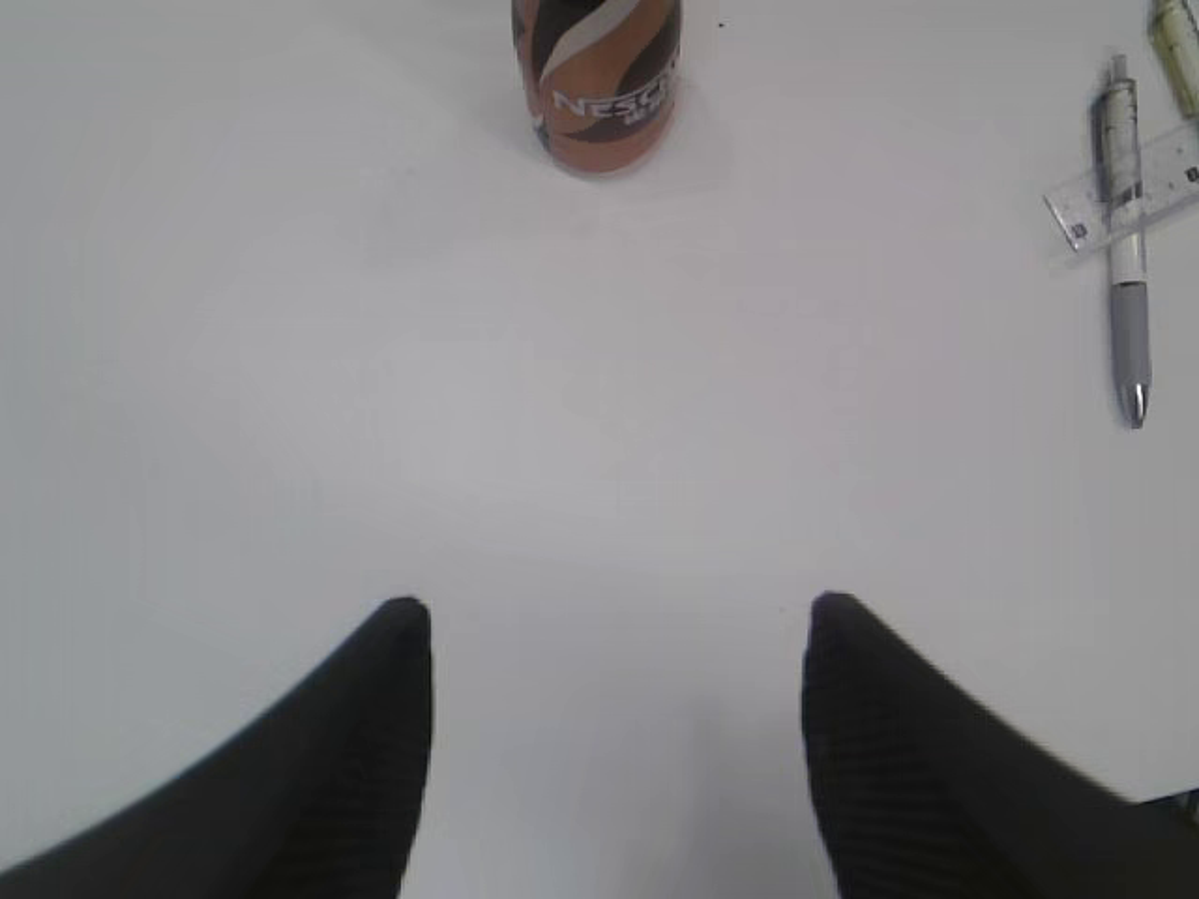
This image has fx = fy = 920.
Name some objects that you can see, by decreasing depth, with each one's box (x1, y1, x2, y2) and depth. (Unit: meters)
1. white and gray pen: [1102, 56, 1152, 429], 0.365 m
2. clear plastic ruler: [1045, 122, 1199, 253], 0.364 m
3. brown Nescafe can: [513, 0, 682, 172], 0.301 m

